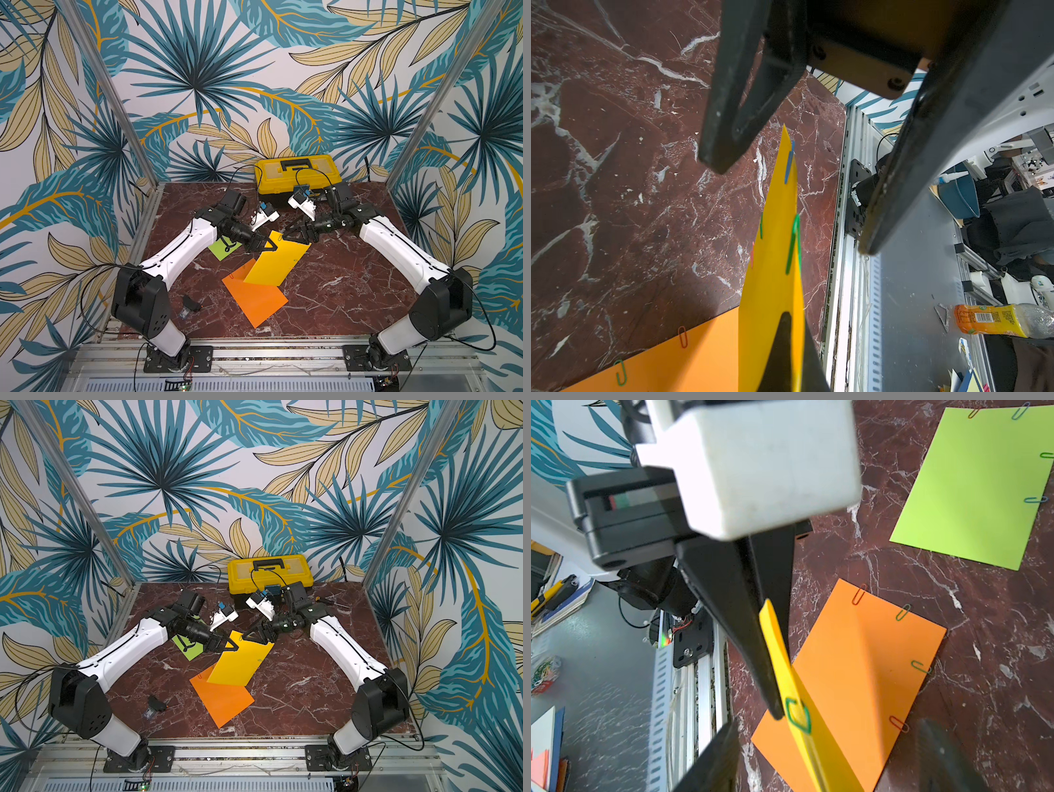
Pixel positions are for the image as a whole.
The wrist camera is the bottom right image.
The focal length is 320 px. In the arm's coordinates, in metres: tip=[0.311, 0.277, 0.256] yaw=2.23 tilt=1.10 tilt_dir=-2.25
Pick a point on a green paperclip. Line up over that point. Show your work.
Green paperclip: at (798, 715)
Spot straight below the gripper: (943, 768)
Error right in the image ≈ -0.017 m
Error up in the image ≈ 0.008 m
Image right, in the arm's axes = (cos(yaw), sin(yaw)) = (cos(2.23), sin(2.23)) = (-0.612, 0.790)
Image up, in the arm's axes = (-sin(yaw), cos(yaw)) = (-0.790, -0.612)
Move = error right * image right + error up * image up = -0.017 * (-0.612, 0.790) + 0.008 * (-0.790, -0.612) = (0.004, -0.018) m
New position = tip + move = (0.311, 0.277) + (0.004, -0.018) = (0.315, 0.259) m
Length of the move = sqrt(0.004^2 + (-0.018)^2) = 0.018 m
Lined up before moving (within 0.02 m)? 0.018 < 0.02, so yes
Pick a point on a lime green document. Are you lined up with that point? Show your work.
Lime green document: at (981, 485)
Spot straight below the gripper: (943, 768)
Error right in the image ≈ 0.096 m
Error up in the image ≈ 0.271 m
Image right, in the arm's axes = (cos(yaw), sin(yaw)) = (cos(2.23), sin(2.23)) = (-0.612, 0.790)
Image up, in the arm's axes = (-sin(yaw), cos(yaw)) = (-0.790, -0.612)
Move = error right * image right + error up * image up = 0.096 * (-0.612, 0.790) + 0.271 * (-0.790, -0.612) = (-0.273, -0.090) m
New position = tip + move = (0.311, 0.277) + (-0.273, -0.090) = (0.038, 0.187) m
Length of the move = sqrt((-0.273)^2 + (-0.090)^2) = 0.287 m
Lined up (within 0.02 m)? 0.287 >= 0.02, so no
